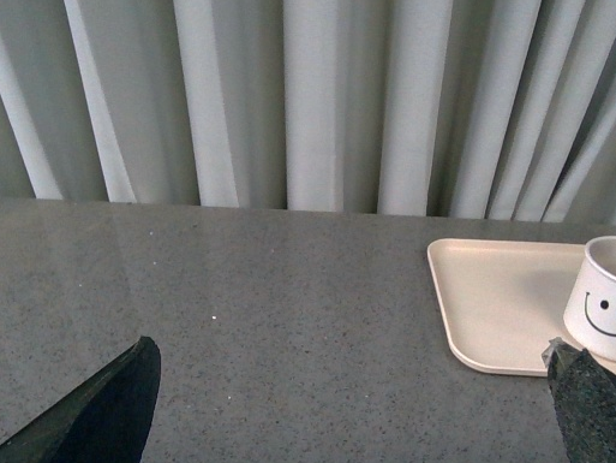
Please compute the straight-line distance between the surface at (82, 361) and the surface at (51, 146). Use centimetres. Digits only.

39.7

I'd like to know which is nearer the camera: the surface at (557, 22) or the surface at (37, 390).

surface at (37, 390)

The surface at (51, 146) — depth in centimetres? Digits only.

69.5

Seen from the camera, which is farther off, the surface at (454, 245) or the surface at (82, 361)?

surface at (454, 245)

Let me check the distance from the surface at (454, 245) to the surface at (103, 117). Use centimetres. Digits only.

48.9

